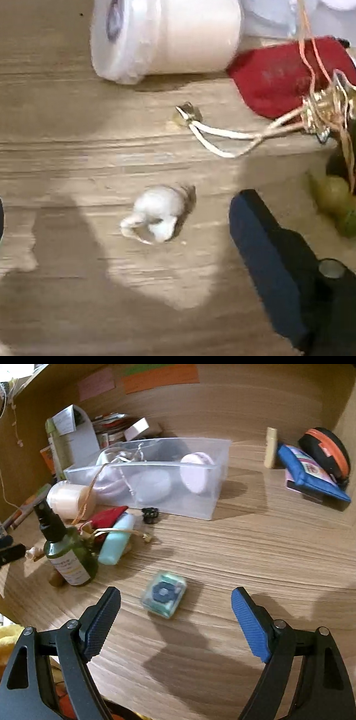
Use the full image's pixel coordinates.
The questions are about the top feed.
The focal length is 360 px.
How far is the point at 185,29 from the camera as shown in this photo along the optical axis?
0.159m

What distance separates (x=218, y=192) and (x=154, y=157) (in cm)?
3.3

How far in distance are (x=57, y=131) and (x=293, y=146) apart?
121mm

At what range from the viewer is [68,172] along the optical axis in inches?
6.07

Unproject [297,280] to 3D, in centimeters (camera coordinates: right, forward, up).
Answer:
(2.8, 7.9, -2.4)

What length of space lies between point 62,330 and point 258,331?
0.235 feet

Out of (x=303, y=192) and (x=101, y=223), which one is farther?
(x=303, y=192)

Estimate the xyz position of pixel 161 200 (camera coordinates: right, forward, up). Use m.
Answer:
(-0.006, 0.140, -0.008)

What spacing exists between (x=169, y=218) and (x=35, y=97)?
0.097 meters

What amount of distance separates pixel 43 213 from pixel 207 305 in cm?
7.4

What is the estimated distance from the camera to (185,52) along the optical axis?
0.546 feet

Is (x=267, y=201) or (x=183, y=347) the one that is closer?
(x=183, y=347)

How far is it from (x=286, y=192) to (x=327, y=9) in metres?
0.146

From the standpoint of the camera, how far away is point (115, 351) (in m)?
0.117

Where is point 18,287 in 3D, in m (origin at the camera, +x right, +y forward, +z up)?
(-0.056, 0.122, -0.043)

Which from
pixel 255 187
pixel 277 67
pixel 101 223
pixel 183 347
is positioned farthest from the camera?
pixel 277 67

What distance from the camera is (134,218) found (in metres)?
0.138

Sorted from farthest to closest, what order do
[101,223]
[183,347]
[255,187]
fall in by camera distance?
1. [255,187]
2. [101,223]
3. [183,347]

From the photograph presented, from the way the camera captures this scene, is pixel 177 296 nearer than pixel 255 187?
Yes

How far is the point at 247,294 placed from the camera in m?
0.138

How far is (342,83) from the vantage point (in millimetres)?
173

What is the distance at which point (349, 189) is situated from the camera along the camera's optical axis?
0.156 meters

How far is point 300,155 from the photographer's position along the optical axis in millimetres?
183
